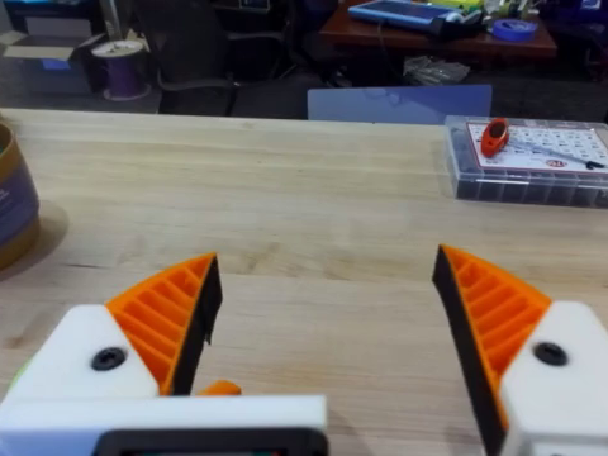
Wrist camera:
The scene depth at the point at (607, 195) is 18.5 inches.
distance from the point at (345, 409) to the point at (18, 38) is roughly 133.0 inches
Of the point at (345, 409) and the point at (122, 53), the camera is closer to the point at (345, 409).
Between the point at (285, 174) and the point at (18, 38), the lens is nearest to the point at (285, 174).
In this image, the depth of the point at (25, 295) is roughly 15.5 inches.
